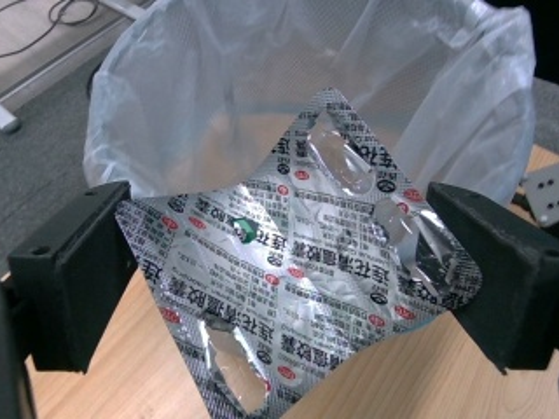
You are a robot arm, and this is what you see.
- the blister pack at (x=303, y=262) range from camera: 4 in
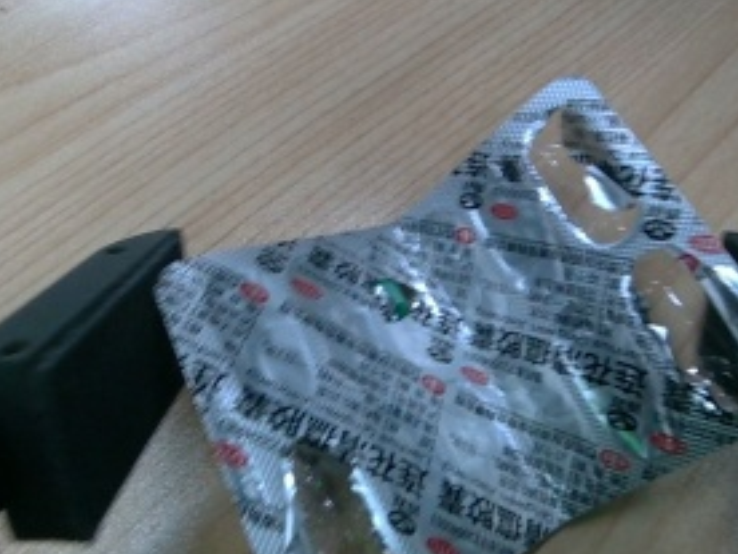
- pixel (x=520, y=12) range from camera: 5 in
